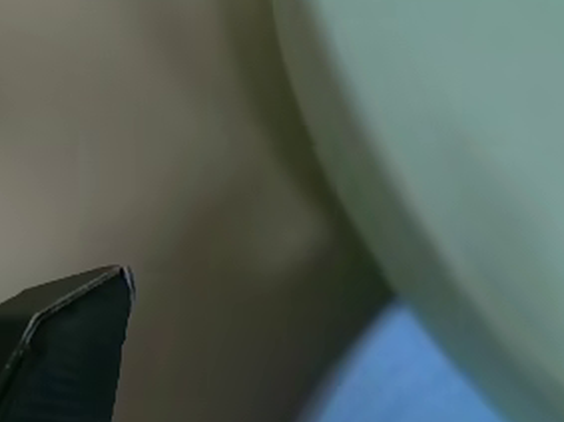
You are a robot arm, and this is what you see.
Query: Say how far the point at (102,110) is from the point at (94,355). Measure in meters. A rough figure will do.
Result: Approximately 0.07 meters
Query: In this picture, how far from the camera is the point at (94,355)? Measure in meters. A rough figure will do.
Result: Approximately 0.09 meters
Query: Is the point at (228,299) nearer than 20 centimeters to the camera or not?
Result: Yes
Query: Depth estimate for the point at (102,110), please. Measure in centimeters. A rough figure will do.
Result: Approximately 14 centimeters
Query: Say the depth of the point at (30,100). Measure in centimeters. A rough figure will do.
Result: Approximately 14 centimeters
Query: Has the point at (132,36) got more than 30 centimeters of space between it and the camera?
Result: No
